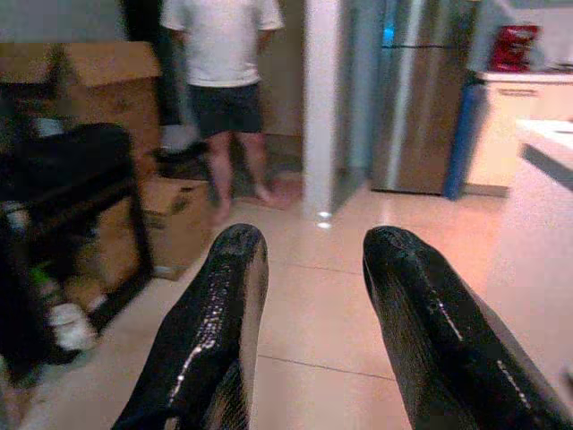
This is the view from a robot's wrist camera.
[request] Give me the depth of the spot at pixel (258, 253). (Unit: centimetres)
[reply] 8.9 centimetres.
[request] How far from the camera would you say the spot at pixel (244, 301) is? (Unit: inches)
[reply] 2.7 inches.
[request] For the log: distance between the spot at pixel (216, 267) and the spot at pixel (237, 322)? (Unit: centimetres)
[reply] 1.4 centimetres.
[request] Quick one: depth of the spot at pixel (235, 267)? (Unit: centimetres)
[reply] 7.4 centimetres.
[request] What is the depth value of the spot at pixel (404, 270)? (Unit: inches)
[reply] 3.0 inches.
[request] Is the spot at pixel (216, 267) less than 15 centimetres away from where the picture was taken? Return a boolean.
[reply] True
